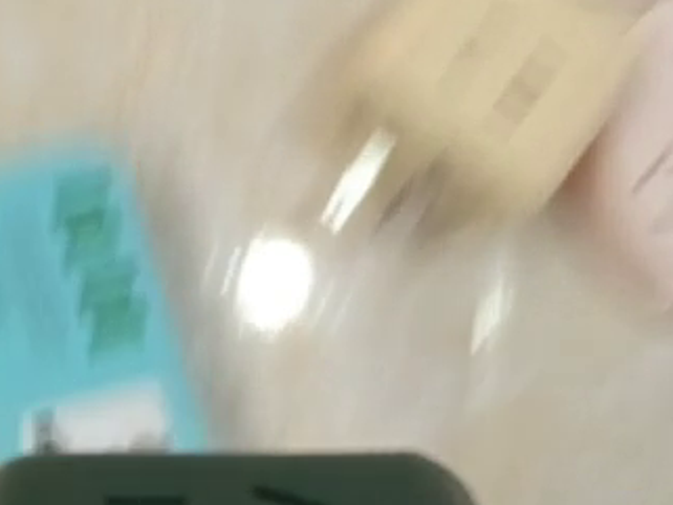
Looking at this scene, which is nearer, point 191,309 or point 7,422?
point 7,422

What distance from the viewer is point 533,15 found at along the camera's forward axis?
261 millimetres

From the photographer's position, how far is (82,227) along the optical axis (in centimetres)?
25.1

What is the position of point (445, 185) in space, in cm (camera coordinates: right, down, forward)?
(3.1, -1.9, 30.6)

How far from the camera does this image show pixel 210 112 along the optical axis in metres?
0.296

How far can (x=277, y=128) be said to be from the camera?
0.300m

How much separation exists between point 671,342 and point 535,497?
6.4 centimetres

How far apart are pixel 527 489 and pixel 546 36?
0.414 ft

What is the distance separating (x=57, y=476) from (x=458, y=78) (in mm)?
170

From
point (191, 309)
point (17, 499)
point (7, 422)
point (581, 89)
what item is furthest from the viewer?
point (191, 309)

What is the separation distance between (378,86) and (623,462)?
13.8cm

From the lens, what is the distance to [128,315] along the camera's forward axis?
250 millimetres

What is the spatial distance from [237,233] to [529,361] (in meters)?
0.091

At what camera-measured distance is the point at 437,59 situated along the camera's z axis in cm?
25.3

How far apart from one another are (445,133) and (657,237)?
0.078m

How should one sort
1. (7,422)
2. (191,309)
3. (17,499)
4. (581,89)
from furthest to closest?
1. (191,309)
2. (581,89)
3. (7,422)
4. (17,499)

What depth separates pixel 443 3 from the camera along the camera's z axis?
25.7 cm

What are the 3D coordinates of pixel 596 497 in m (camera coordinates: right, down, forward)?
(0.076, 0.071, 0.305)

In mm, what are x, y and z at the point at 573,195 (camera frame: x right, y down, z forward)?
(66, -16, 297)

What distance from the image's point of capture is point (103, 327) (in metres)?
0.248

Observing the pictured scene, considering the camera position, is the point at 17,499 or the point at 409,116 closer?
the point at 17,499

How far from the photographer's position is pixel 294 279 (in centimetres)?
29.4

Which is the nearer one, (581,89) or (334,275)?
(581,89)
